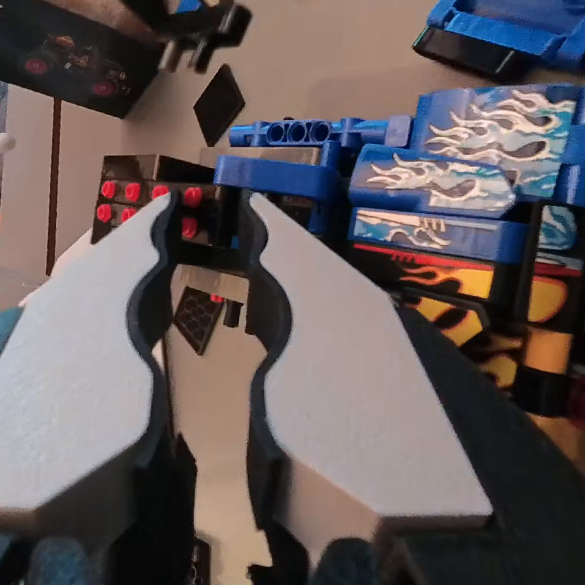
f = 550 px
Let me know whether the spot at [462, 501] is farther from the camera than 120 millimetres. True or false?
False

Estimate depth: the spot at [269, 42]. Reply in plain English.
263 millimetres from the camera.

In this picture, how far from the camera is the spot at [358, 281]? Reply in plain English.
103 millimetres.

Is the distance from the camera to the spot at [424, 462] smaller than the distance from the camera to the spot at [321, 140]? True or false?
True

